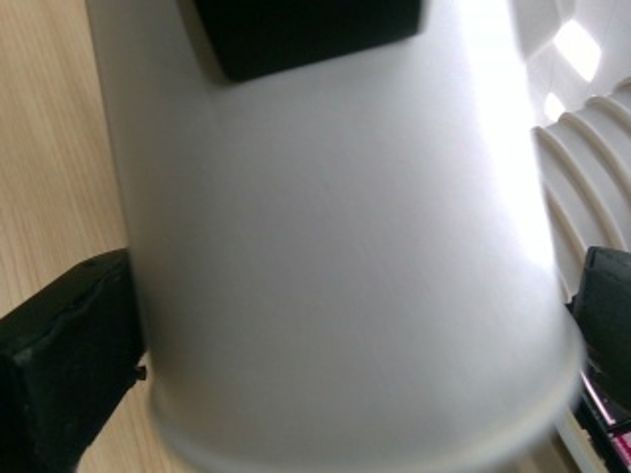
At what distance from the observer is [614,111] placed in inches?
7.43

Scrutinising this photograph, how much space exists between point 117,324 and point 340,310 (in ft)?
0.13

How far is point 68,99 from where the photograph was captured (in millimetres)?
239

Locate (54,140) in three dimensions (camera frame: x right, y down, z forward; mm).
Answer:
(-129, -47, 214)

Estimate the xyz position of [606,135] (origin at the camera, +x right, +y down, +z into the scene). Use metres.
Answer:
(0.129, -0.045, 0.185)

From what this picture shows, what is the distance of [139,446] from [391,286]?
15.4 cm

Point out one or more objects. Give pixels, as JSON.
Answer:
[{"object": "cup", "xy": [334, 245]}]

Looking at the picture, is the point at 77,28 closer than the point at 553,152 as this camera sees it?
No

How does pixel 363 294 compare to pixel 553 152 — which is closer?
pixel 363 294

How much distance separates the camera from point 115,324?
0.07 meters

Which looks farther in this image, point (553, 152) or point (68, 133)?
point (68, 133)

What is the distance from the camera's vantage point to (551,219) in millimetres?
189

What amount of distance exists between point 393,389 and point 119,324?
0.149 feet

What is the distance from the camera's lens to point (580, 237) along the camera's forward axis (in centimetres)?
18.4

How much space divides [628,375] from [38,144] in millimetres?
236

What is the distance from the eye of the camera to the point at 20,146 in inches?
7.64

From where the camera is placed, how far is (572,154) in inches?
7.45

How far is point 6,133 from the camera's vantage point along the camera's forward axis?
192 mm
